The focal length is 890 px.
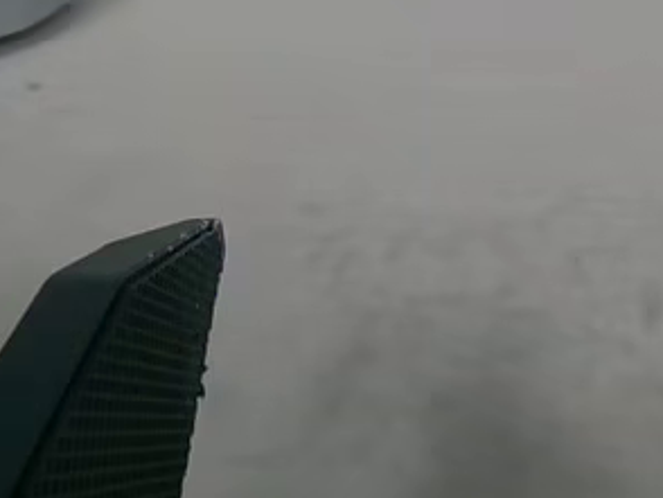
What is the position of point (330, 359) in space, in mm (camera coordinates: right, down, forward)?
(0, 19, 161)

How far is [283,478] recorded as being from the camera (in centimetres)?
14.4

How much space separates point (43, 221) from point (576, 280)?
0.348ft

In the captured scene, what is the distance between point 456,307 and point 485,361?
1.3cm

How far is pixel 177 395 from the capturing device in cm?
9.1

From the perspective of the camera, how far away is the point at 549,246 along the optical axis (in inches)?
6.85

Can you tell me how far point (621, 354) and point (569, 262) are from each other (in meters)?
0.023

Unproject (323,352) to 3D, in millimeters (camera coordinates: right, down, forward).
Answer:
(-1, 18, 162)

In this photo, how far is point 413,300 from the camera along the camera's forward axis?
169mm

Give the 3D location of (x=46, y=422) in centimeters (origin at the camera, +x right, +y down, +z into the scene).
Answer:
(-2.0, 1.2, 6.7)

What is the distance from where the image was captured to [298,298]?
172mm

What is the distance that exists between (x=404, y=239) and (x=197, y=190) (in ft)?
0.150

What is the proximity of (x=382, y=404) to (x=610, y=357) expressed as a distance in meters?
0.041

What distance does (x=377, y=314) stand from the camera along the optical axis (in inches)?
6.58

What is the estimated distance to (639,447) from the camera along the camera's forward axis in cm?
14.3

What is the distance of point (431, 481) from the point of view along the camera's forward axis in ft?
0.464

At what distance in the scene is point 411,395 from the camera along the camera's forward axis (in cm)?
15.4
